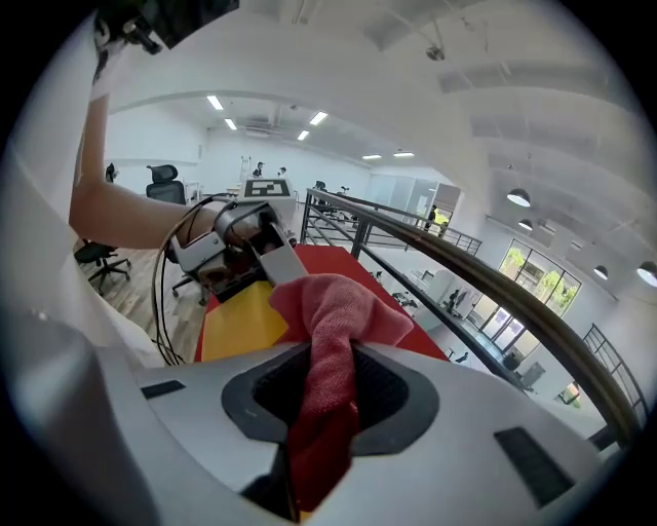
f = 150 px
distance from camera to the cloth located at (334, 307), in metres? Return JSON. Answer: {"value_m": 0.108}
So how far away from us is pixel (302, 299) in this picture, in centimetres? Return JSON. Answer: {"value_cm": 12.0}
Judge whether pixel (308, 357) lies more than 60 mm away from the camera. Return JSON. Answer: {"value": true}
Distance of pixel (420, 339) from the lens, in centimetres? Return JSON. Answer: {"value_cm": 39.7}
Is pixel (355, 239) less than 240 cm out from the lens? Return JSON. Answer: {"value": true}
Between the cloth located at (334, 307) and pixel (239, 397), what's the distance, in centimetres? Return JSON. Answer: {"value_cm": 7.8}
